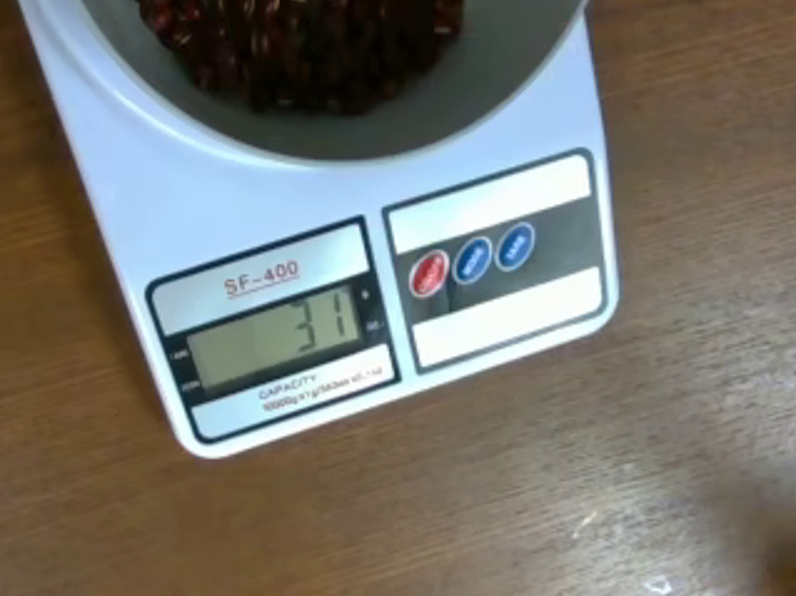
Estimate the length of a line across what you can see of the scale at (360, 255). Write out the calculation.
Real span ≈ 15.6 cm
Opposite edges: (90, 200), (606, 181)
Span in pixels = √((606 - 90)² + (200 - 181)²) = 516 px
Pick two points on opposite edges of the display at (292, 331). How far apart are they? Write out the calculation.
Real span ≈ 5.0 cm
Opposite edges: (196, 362), (353, 312)
Span in pixels = √((353 - 196)² + (362 - 312)²) = 165 px
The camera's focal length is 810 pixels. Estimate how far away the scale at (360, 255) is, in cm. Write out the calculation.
Distance from the camera = focal length × real span / span in pixels = 810 × 15.6 / 516 = 24.5 cm
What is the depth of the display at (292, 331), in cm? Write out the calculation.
Distance from the camera = focal length × real span / span in pixels = 810 × 5.0 / 165 = 24.5 cm
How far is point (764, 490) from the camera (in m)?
0.320
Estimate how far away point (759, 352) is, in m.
0.303
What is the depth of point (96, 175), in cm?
22.3
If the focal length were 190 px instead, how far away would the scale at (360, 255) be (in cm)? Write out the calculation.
Distance from the camera = focal length × real span / span in pixels = 190 × 15.6 / 516 = 5.7 cm
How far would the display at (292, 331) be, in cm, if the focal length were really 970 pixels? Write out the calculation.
Distance from the camera = focal length × real span / span in pixels = 970 × 5.0 / 165 = 29.4 cm
